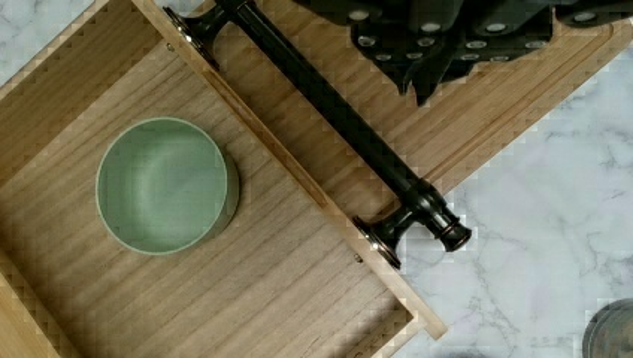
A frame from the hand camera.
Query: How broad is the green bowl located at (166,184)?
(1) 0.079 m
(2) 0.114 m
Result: (2) 0.114 m
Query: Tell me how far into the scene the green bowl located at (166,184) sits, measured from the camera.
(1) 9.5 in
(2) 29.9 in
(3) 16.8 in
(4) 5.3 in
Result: (3) 16.8 in
